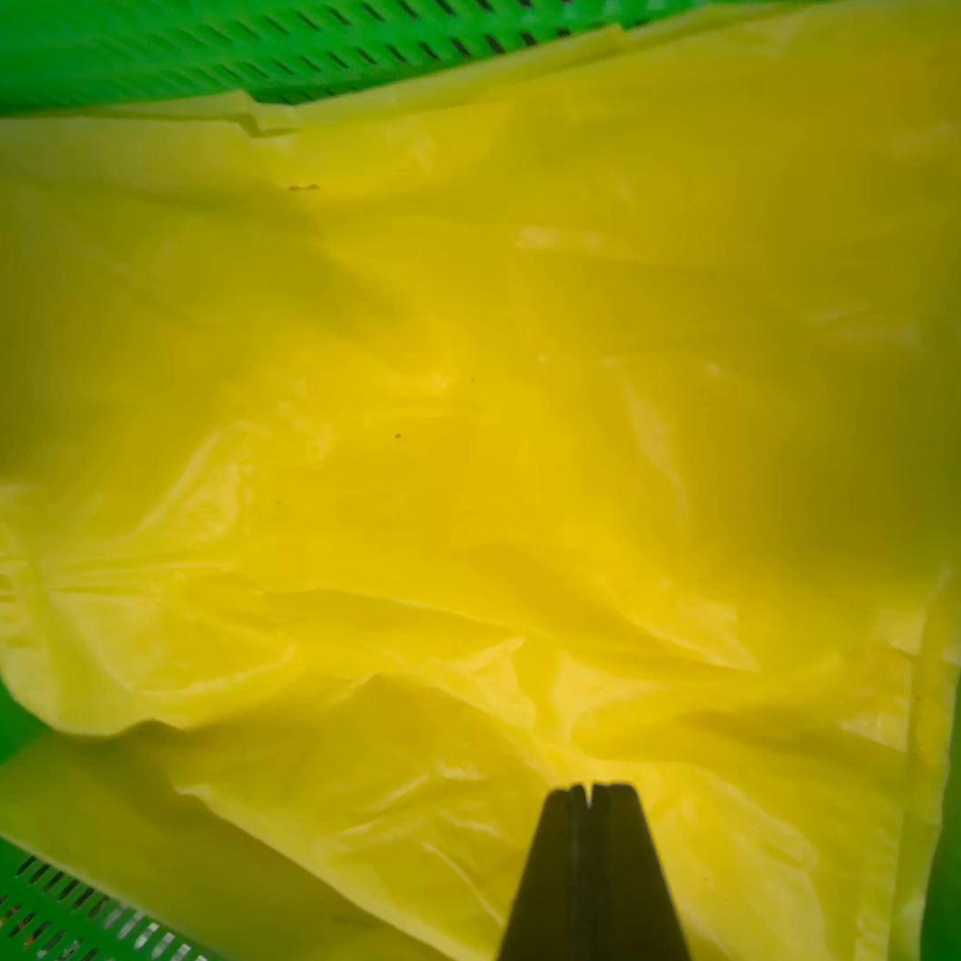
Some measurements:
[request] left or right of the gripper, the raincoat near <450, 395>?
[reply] Left
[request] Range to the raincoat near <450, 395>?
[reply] Roughly 141 mm
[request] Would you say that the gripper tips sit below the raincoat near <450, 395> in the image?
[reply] Yes
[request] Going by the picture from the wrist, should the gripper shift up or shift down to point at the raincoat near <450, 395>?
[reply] Up
